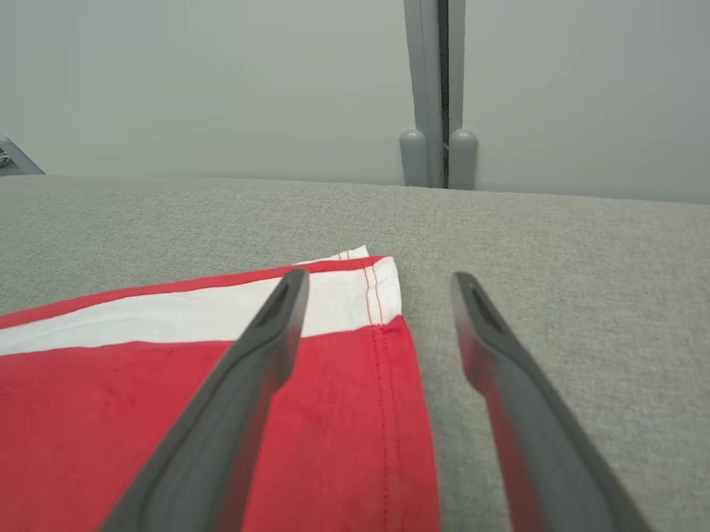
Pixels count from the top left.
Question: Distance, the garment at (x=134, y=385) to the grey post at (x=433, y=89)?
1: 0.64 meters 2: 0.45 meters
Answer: 2: 0.45 meters

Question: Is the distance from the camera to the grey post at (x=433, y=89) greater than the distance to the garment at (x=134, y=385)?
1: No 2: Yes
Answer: 2: Yes

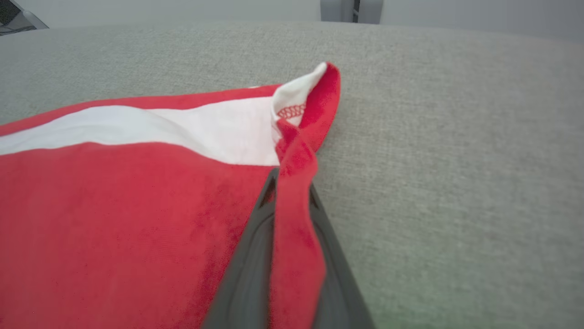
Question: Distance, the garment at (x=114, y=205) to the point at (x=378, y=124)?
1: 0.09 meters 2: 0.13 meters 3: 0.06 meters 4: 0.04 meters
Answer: 2: 0.13 meters

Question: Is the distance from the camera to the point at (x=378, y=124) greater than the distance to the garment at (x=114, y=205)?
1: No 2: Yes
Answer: 2: Yes

